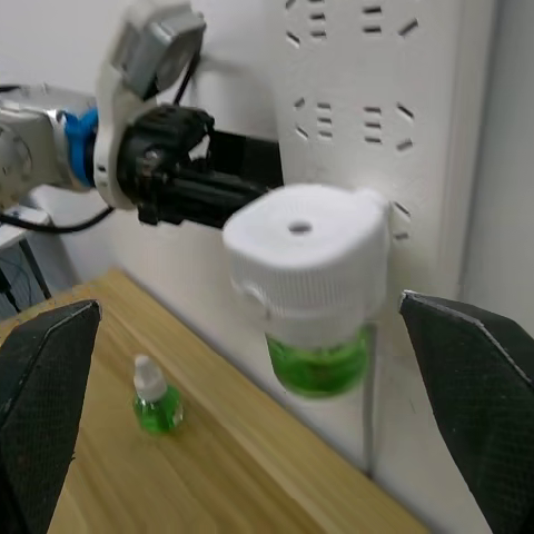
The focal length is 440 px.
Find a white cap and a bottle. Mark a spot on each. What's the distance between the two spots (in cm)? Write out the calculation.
White cap: at (149, 381), depth ≈ 37.6 cm
Bottle: at (156, 405), depth ≈ 38.6 cm
Difference across the image ≈ 2.5 cm
Depth difference = 38.6 − 37.6 = 1.0 cm
Straight-line distance = √(difference across the image² + depth difference²) = √(2.5² + 1.0²) = 2.7 cm
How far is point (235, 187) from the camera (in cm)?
20.9
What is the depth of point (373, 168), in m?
0.177
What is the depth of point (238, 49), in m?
0.251
